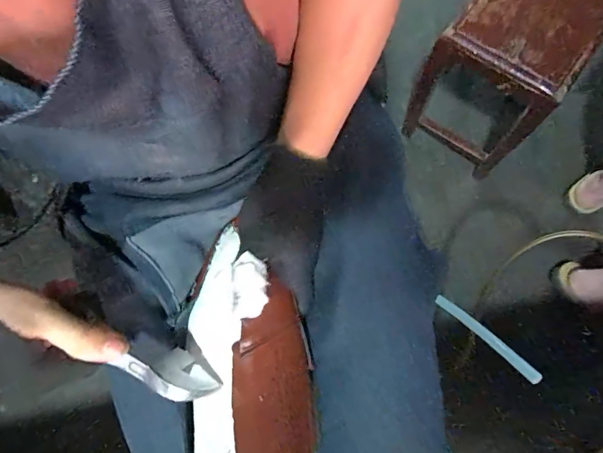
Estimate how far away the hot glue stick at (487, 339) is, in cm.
45.6
